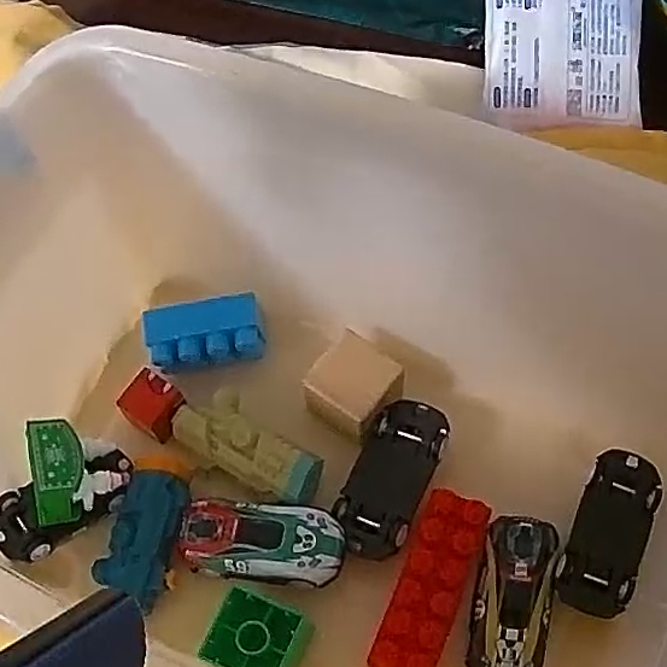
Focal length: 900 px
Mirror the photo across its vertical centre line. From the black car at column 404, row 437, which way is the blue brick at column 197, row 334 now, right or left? Right
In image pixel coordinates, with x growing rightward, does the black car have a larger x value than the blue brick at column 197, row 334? Yes
